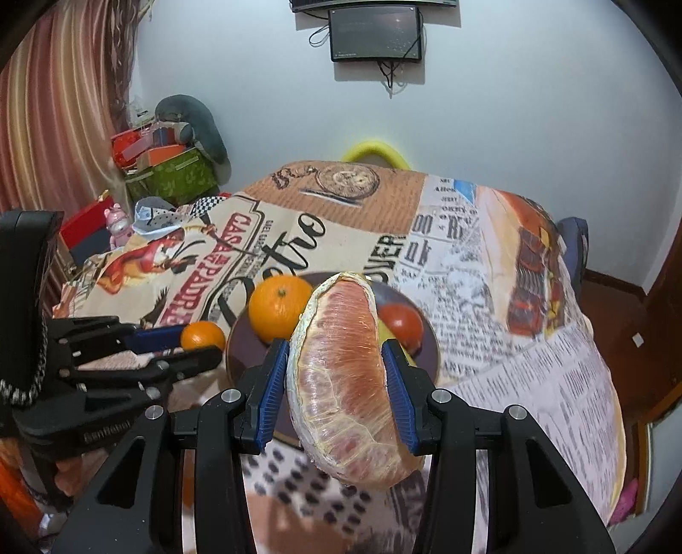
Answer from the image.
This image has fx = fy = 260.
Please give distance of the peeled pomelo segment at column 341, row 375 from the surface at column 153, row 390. 3.5 inches
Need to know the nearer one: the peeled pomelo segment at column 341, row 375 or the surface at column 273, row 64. the peeled pomelo segment at column 341, row 375
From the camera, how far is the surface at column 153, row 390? 3.8 inches
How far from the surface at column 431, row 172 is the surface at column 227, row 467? 51.3 inches
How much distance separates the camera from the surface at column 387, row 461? 3.4 inches
